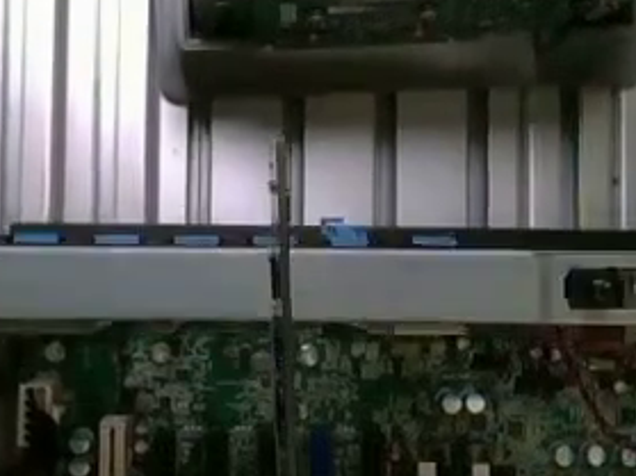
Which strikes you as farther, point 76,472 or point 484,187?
point 484,187

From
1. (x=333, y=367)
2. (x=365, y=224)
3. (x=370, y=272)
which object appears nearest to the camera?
(x=370, y=272)

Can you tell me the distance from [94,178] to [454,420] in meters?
0.18

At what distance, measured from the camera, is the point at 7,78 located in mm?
369

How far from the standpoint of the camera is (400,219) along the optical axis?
38.8cm

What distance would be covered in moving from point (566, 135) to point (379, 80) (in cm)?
8.5

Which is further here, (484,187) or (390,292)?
(484,187)

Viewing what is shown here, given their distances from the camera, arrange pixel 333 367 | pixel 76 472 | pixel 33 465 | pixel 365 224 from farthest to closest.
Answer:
1. pixel 365 224
2. pixel 333 367
3. pixel 76 472
4. pixel 33 465

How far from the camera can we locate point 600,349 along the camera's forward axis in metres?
0.37

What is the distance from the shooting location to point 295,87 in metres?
0.38

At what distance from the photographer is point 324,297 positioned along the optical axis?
0.683ft

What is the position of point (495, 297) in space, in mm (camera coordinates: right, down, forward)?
(41, 14, 214)

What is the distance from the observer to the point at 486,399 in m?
0.37

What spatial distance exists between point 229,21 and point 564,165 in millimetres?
161

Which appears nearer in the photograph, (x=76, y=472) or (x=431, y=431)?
(x=76, y=472)

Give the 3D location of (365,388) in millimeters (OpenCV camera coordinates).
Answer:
(18, 60, 363)

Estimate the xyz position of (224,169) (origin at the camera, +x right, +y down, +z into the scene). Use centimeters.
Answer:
(-4.0, -2.9, 37.8)

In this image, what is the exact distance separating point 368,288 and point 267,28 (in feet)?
0.52

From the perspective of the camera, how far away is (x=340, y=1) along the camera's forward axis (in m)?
0.32

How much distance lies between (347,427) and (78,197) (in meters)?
0.15

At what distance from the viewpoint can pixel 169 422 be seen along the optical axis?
352mm

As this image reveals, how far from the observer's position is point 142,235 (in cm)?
35.1
